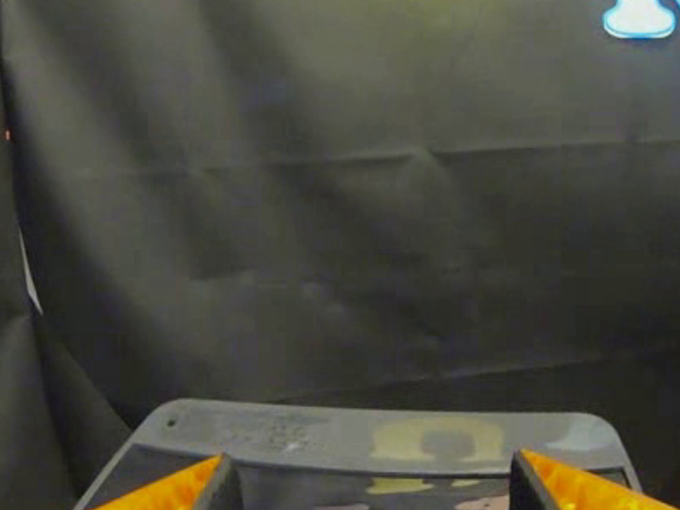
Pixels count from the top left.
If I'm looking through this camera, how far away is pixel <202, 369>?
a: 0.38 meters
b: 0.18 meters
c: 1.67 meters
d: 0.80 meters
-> d
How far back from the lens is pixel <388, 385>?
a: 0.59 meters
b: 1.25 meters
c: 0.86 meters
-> c
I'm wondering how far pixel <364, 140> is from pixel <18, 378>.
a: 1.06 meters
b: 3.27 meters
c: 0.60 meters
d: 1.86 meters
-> c
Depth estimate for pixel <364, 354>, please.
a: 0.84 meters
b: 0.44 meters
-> a
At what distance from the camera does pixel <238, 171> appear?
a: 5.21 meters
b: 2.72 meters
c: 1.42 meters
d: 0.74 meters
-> d
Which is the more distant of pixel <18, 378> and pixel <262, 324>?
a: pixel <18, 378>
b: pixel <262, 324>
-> b
